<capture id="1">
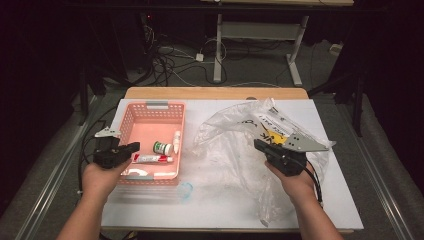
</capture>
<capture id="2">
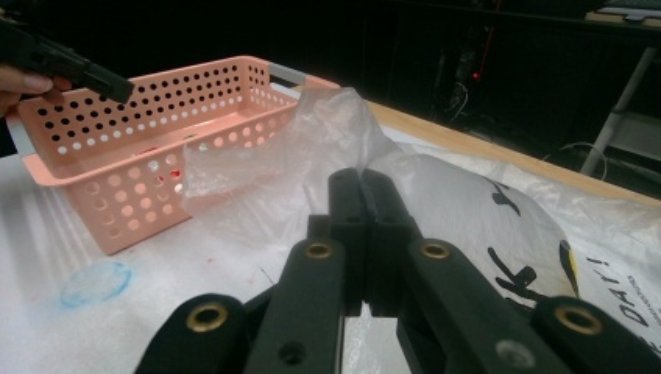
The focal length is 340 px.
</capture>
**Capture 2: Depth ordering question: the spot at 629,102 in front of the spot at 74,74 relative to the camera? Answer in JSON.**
{"result": false}

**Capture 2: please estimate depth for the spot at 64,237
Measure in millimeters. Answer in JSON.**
{"result_mm": 304}

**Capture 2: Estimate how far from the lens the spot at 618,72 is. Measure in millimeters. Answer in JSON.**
{"result_mm": 1278}

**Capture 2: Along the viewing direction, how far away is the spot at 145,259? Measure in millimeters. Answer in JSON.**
{"result_mm": 282}

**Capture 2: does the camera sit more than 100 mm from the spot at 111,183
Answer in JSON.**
{"result": true}

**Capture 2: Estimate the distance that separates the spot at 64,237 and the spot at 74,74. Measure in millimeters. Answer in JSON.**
{"result_mm": 150}

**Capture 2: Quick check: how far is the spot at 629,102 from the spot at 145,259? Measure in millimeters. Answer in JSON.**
{"result_mm": 1620}

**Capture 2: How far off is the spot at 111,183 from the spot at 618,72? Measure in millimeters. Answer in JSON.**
{"result_mm": 1678}

